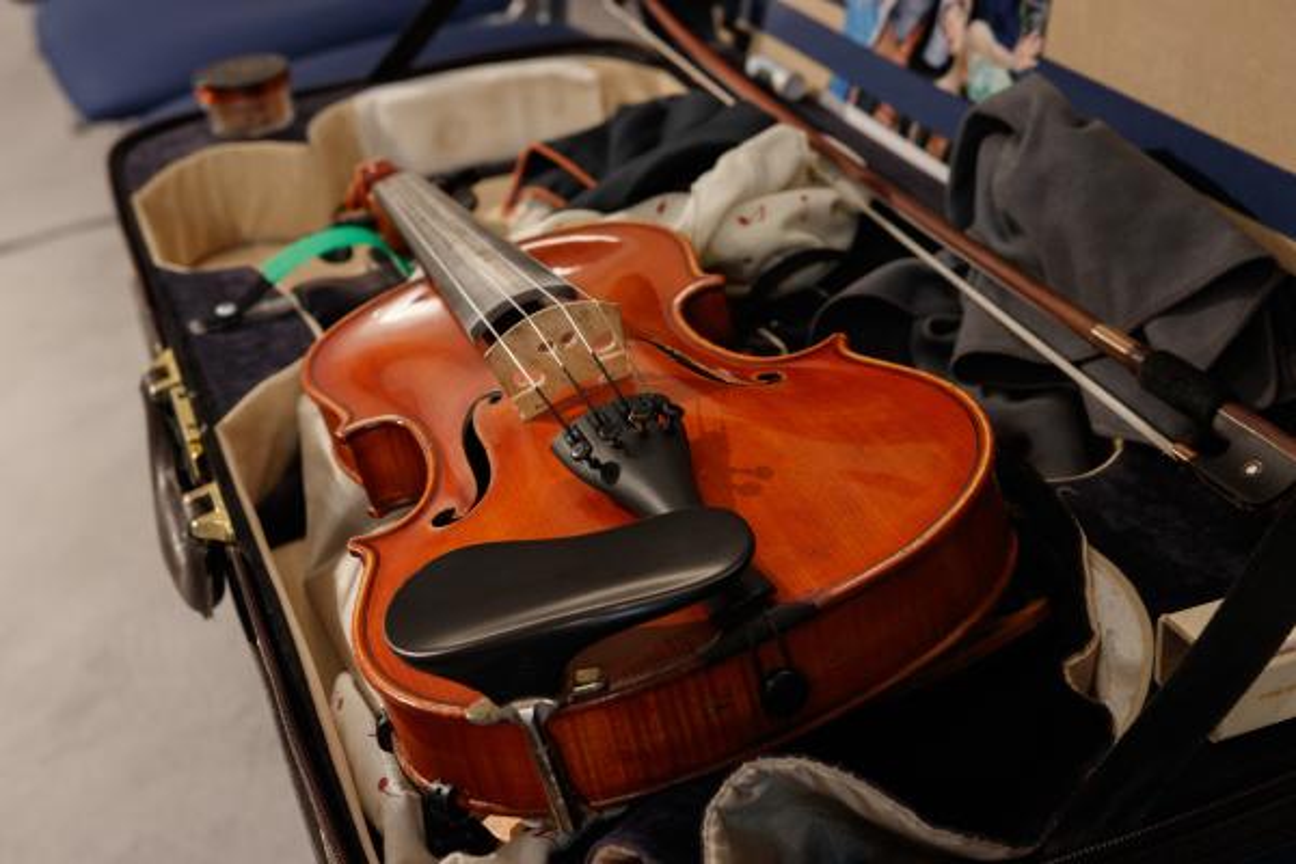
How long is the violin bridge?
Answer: around 0.051 m
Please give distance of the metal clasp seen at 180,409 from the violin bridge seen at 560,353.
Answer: around 0.220 m
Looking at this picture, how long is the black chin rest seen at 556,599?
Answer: around 0.116 m
